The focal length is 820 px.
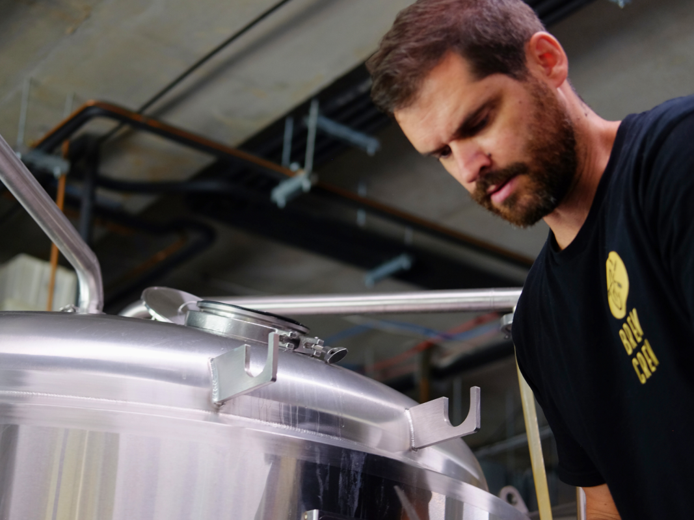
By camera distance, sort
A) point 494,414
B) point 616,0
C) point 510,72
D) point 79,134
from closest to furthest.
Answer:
point 510,72
point 616,0
point 79,134
point 494,414

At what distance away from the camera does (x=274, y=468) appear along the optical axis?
92 centimetres

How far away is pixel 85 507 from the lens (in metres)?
0.85

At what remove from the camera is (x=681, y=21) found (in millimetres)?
2577

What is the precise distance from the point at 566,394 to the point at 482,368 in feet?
15.2

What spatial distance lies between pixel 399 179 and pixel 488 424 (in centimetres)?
349

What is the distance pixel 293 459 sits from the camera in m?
0.93

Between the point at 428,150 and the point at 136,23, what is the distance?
7.11ft

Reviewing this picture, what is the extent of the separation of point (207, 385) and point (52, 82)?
8.27ft

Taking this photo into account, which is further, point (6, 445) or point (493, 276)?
point (493, 276)

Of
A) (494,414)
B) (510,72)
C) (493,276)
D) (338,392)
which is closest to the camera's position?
(510,72)

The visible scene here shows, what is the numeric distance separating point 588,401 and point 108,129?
2.91 metres

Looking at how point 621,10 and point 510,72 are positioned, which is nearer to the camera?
point 510,72

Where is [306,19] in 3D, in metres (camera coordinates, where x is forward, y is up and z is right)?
(2.75, 0.81, -0.14)

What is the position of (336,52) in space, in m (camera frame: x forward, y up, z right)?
(2.90, 0.73, -0.04)

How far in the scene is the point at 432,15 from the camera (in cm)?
87

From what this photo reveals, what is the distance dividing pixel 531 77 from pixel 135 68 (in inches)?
96.2

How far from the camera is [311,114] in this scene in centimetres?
322

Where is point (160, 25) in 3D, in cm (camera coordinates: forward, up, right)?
(277, 79, -63)

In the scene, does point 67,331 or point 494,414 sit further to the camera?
point 494,414

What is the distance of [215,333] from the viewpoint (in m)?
1.11

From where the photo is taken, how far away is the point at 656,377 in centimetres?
75

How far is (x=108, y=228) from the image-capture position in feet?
13.6
